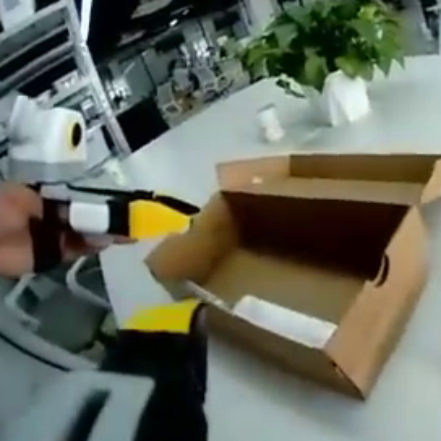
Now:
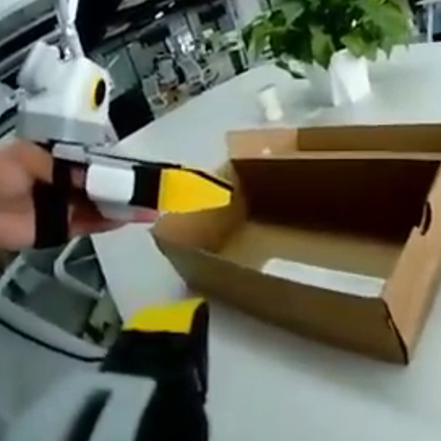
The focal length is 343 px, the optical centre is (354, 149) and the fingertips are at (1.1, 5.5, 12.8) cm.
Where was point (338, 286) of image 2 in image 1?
[291, 333]
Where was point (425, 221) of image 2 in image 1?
[382, 273]
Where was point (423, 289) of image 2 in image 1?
[381, 334]
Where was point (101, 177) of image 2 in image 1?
[81, 212]
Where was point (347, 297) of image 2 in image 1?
[296, 345]
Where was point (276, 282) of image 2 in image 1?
[242, 323]
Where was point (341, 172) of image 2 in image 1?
[317, 210]
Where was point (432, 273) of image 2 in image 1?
[393, 317]
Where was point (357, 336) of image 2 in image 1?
[320, 373]
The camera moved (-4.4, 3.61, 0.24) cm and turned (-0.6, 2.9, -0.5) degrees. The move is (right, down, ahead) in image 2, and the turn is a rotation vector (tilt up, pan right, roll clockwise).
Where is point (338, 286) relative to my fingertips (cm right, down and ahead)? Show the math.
Match in image 1: (291, 333)
Lens distortion: too large to triangulate
Depth ≈ 22.9 cm
Right of the camera ≈ -1.1 cm
Down from the camera ≈ 9.7 cm
Offset = (right, down, depth) - fingertips = (-1.1, 9.7, 22.9) - (1.1, 5.5, 12.8) = (-2.2, 4.2, 10.1) cm
Between the fingers? no
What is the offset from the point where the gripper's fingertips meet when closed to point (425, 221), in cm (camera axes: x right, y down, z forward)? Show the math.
Match in image 1: (382, 273)
Lens distortion: small
Corrected for the turn = (382, 273) rotated by (0.6, -2.9, 0.5) degrees = (363, 269)
Disparity in x = 363 - 425 = -62 px
Pixels from centre = 363 - 354 = 9 px
Depth = (focal length × move right - pixels from centre × move ahead) / disparity = (343 × (-4.4) - 9 × 0.24) / (-62) = (-1509.2 - 2.16) / (-62) = -1511.36 / (-62) = 24.4 cm
Right of the camera ≈ 5.2 cm
Down from the camera ≈ 5.3 cm
Offset = (right, down, depth) - fingertips = (5.2, 5.3, 24.4) - (1.1, 5.5, 12.8) = (4.1, -0.2, 11.6) cm
Between the fingers? no
